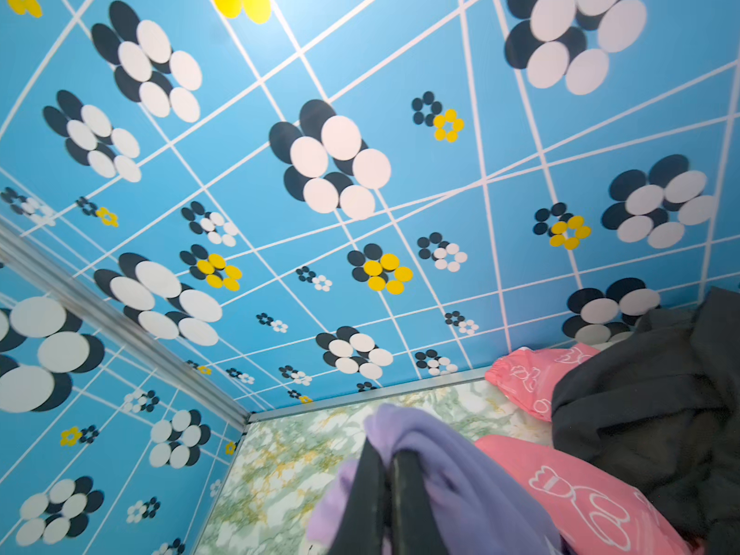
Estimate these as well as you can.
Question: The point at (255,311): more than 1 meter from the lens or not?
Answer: no

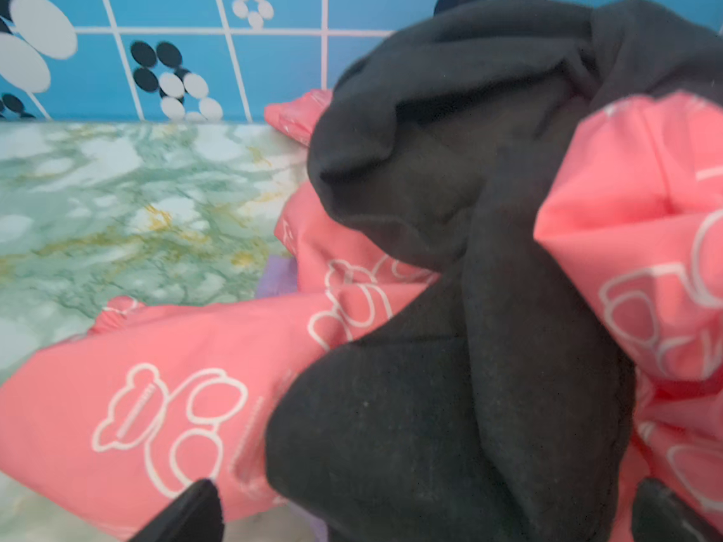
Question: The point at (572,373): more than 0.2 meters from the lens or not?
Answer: no

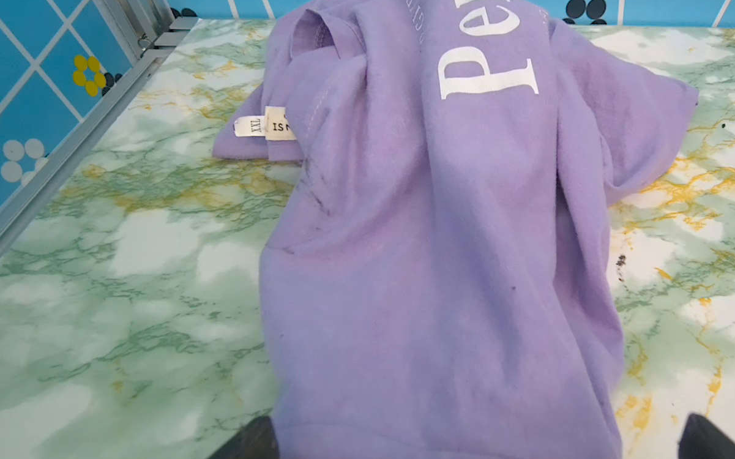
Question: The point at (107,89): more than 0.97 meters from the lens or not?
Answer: no

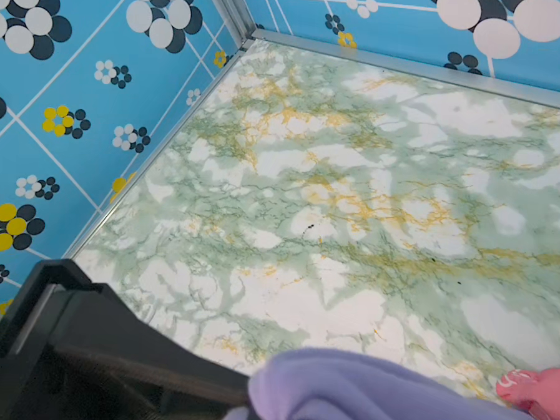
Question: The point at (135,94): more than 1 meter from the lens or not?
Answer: no

